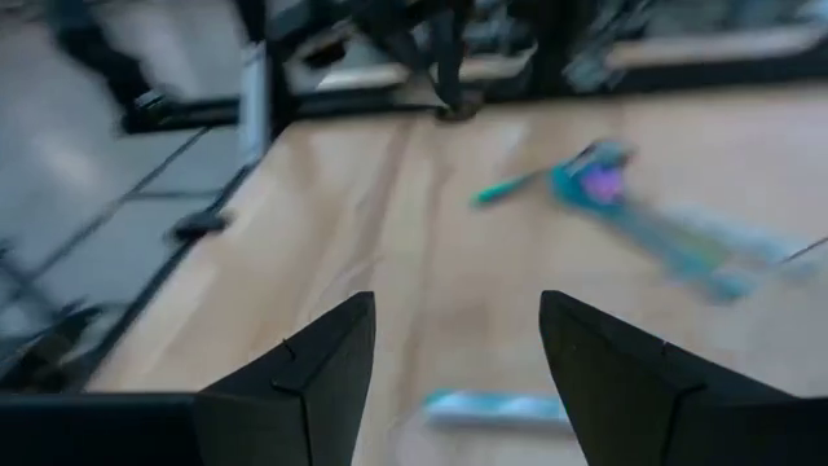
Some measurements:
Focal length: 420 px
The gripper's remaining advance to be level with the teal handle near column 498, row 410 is 3.3in.
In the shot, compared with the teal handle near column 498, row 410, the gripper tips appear higher.
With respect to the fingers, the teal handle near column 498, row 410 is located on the right.
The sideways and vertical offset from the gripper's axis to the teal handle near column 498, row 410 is 1.4in to the right and 4.5in down.
